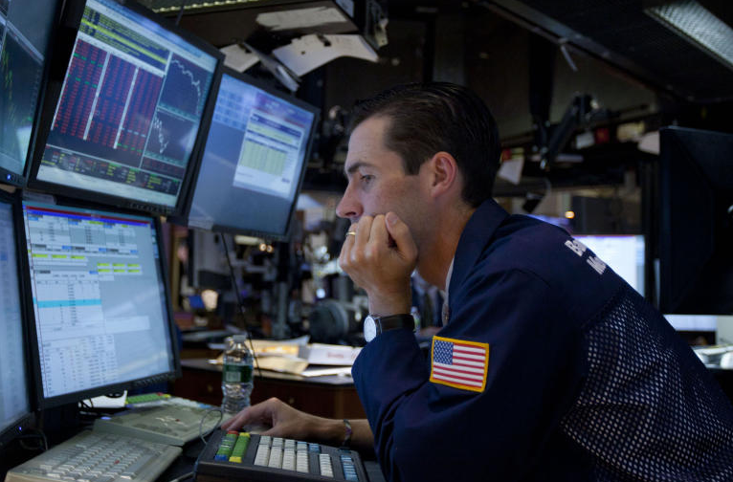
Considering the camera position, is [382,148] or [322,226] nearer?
[382,148]

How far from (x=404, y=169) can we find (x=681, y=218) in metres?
1.27

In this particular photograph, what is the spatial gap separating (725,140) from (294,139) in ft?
4.58

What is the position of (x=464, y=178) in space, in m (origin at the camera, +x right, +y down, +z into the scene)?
(0.18, -0.12, 1.24)

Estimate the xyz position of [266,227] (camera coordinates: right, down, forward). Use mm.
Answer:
(-304, -42, 1988)

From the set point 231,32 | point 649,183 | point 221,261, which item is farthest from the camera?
point 221,261

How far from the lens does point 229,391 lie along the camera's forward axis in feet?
5.88

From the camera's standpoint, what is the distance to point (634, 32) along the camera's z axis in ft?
9.78

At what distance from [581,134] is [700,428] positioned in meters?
5.04

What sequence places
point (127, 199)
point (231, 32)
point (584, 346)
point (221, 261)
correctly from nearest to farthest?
point (584, 346), point (127, 199), point (231, 32), point (221, 261)

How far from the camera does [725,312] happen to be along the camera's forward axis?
2.19 m

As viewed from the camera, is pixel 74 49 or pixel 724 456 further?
pixel 74 49

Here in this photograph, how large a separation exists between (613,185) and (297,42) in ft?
14.4

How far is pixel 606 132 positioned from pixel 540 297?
5.03 m

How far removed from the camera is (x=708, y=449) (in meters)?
0.95

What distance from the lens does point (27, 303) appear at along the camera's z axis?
3.38 feet

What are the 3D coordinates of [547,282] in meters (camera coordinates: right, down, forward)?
(0.25, 0.06, 0.92)

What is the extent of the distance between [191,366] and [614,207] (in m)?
4.57

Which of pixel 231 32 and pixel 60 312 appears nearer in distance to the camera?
pixel 60 312

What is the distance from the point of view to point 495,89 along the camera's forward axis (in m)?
6.08

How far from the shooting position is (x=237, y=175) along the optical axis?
1.83 m

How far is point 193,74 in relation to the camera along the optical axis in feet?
4.88

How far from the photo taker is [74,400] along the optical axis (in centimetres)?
110
